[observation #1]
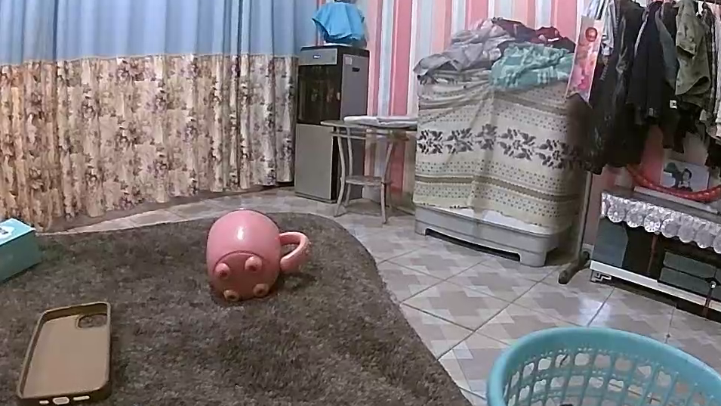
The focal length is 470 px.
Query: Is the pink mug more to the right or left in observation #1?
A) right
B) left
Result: B) left
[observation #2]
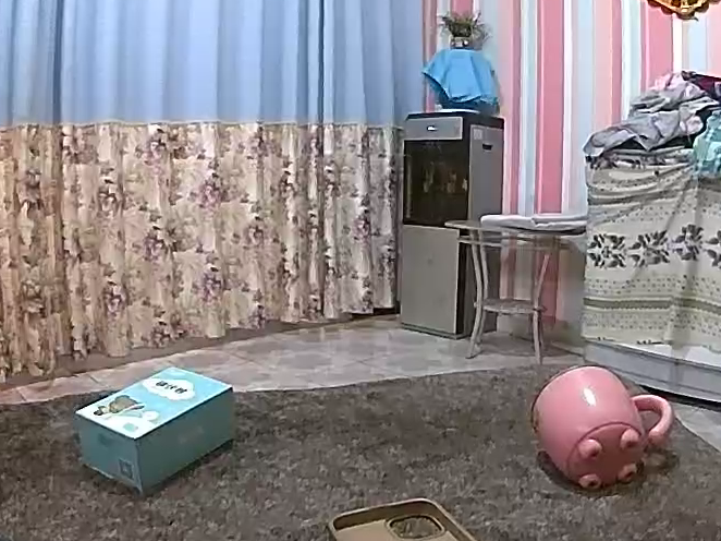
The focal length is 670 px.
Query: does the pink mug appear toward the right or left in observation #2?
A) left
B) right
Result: B) right
